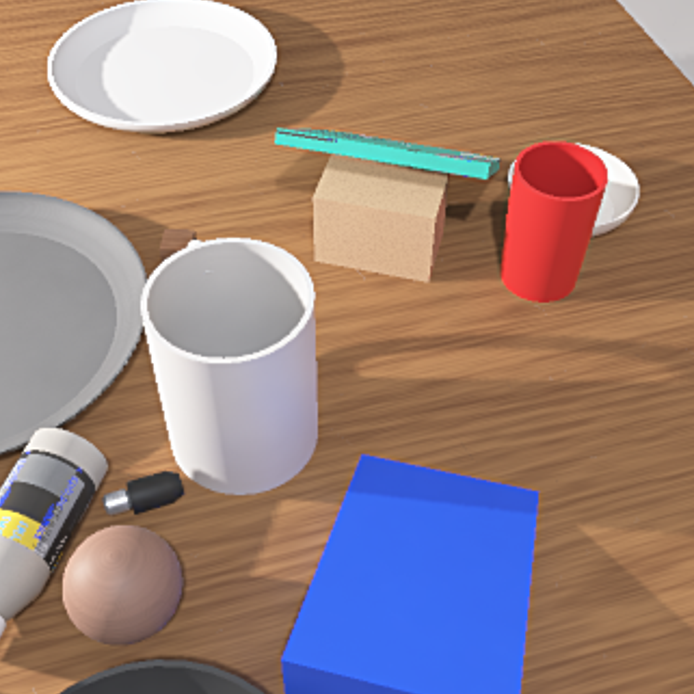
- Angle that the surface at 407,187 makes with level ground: 0 deg
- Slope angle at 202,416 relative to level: 90 deg
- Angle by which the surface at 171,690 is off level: 57 deg
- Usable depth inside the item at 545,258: 8.6 centimeters
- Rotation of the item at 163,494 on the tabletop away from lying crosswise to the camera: 20 deg
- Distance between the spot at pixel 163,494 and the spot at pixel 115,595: 8.5 centimeters
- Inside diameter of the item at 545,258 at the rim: 5.1 centimeters
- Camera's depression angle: 49 deg
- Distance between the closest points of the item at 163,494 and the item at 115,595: 2.7 centimeters
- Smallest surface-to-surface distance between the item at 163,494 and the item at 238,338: 0.6 centimeters
